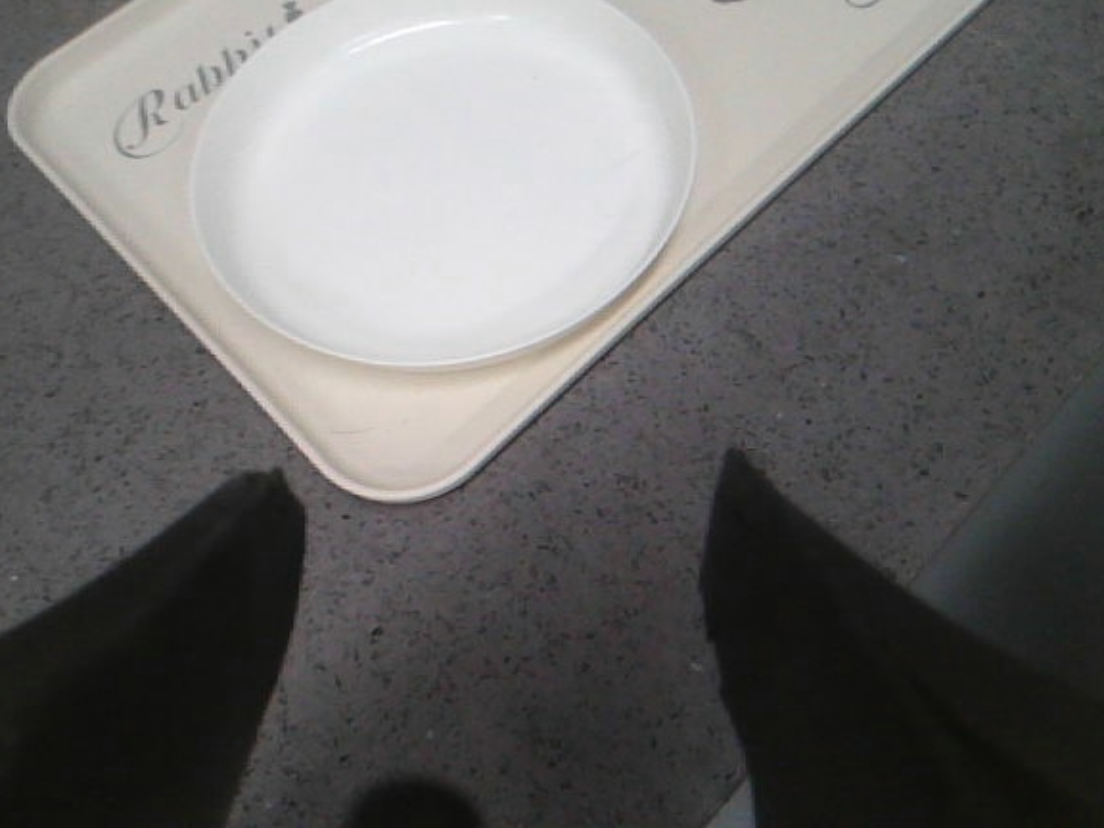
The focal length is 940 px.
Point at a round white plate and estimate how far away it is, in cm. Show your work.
Location: (445, 167)
Endpoints: (192, 169), (692, 169)
Size in pixels = 692 - 192 = 500 px
True size ≈ 18.1 cm
Depth = focal length · true size / size in pixels = 940 · 18.1 / 500 = 34.0 cm
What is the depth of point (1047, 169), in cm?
33.2
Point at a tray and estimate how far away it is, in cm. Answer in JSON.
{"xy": [784, 14], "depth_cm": 38.2}
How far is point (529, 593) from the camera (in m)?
0.277
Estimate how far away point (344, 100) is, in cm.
37.8
